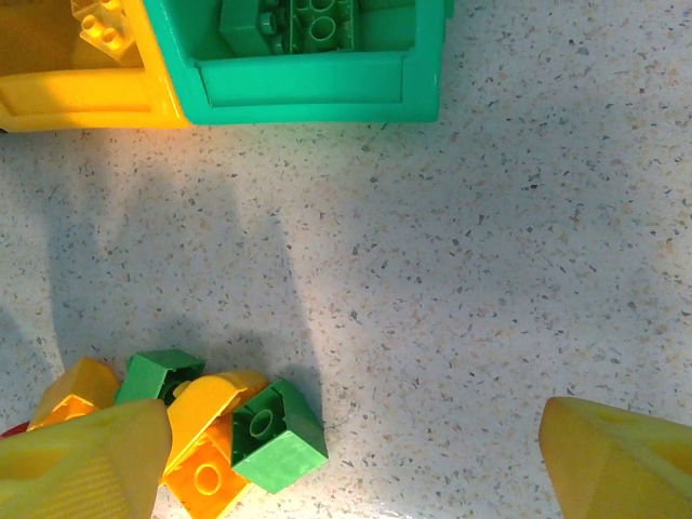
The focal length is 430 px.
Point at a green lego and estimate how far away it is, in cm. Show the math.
Pixel: (279, 446)
Endpoints: (233, 466), (313, 413)
Span in pixels = √((313 - 233)² + (466 - 413)²) = 96 px
Actual span ≈ 4.1 cm
Distance from the camera = focal length · actual span / span in pixels = 430 · 4.1 / 96 = 18.4 cm
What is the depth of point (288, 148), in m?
0.226
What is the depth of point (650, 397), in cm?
17.1
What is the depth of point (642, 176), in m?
0.183
